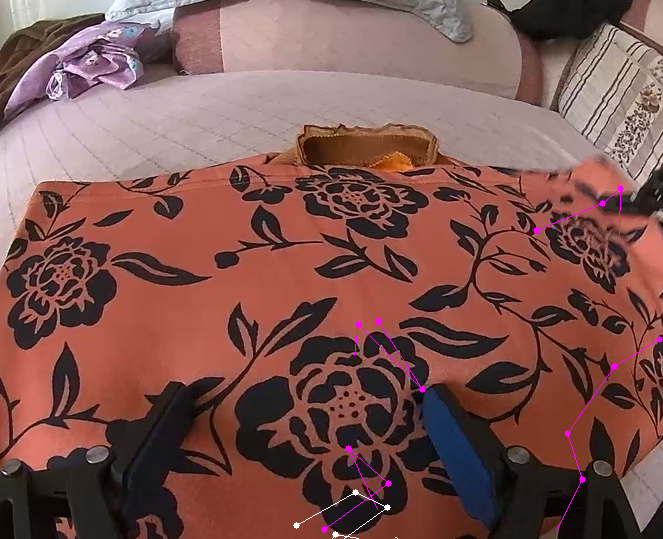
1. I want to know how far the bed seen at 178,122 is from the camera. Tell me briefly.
Estimated at 31.2 centimetres.
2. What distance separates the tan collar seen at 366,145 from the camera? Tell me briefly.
I'd say 24.1 centimetres.
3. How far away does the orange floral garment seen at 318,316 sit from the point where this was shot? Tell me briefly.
It's roughly 13.0 centimetres from the lens.
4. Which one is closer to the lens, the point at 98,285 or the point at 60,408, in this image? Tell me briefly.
The point at 60,408 is nearer the lens.
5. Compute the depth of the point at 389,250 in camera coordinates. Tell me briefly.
Estimated at 16.3 centimetres.
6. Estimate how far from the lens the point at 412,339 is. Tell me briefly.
Around 12.5 centimetres.
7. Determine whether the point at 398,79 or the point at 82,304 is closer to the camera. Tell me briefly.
It looks like the point at 82,304 is nearer.
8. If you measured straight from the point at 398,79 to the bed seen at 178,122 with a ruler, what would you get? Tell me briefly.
Roughly 39.4 centimetres.
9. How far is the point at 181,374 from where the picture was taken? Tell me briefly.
10.7 centimetres.
